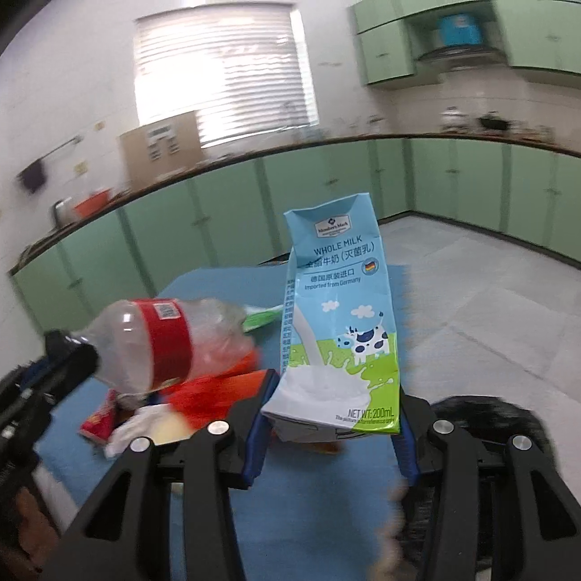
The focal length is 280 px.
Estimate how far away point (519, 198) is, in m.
1.500
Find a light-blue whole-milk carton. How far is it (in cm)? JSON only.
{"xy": [339, 313], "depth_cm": 11.3}
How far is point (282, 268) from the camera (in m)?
0.580
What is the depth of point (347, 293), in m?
0.117
